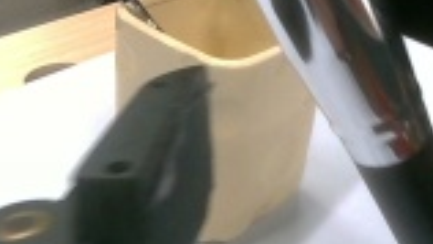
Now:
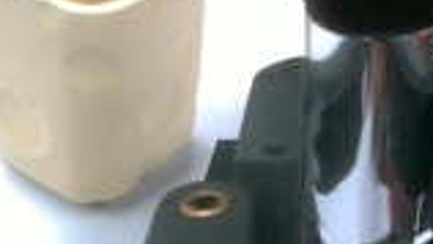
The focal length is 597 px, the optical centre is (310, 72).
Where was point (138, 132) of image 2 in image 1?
[256, 178]
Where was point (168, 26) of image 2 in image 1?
[291, 81]
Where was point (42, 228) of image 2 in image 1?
out of view
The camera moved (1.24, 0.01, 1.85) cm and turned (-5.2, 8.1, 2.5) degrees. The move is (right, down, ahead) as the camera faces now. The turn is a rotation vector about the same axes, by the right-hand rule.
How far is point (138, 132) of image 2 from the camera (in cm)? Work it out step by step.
Match in image 1: (256, 178)
Lens distortion: small
Without the rotation = (256, 178) rotated by (5.2, -8.1, -2.5) degrees = (174, 129)
Shift in x = 174 - 138 = 36 px
Pixels from centre = 174 - 310 = -136 px
Depth = (focal length · move right - pixels from centre · move ahead) / shift = (597 · 1.24 - (-136) · 1.85) / 36 = (740.28 - (-251.6)) / 36 = 991.88 / 36 = 27.6 cm
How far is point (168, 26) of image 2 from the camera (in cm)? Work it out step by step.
Match in image 1: (291, 81)
Lens distortion: small
Without the rotation = (291, 81) rotated by (5.2, -8.1, -2.5) degrees = (205, 29)
Shift in x = 205 - 168 = 37 px
Pixels from centre = 205 - 310 = -105 px
Depth = (focal length · move right - pixels from centre · move ahead) / shift = (597 · 1.24 - (-105) · 1.85) / 37 = (740.28 - (-194.25)) / 37 = 934.53 / 37 = 25.3 cm
